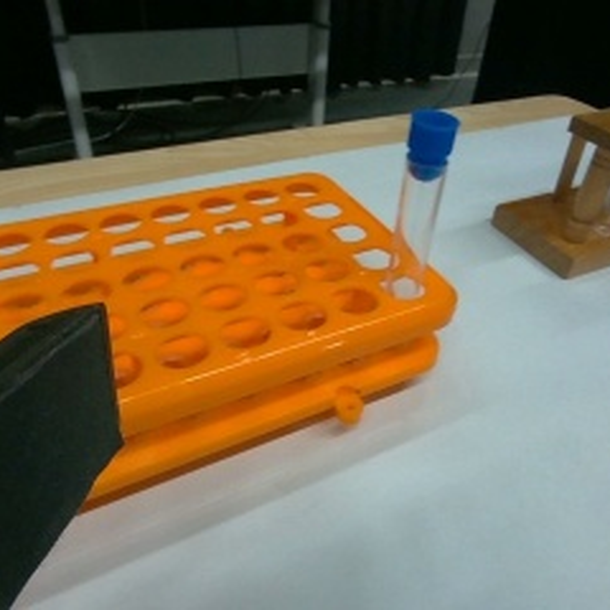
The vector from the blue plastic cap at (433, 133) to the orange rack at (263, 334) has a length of 8.9 cm.
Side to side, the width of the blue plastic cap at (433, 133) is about 1.4 cm.
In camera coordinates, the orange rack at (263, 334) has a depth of 19.6 cm.
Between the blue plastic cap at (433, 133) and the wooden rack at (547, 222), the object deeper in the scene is the wooden rack.
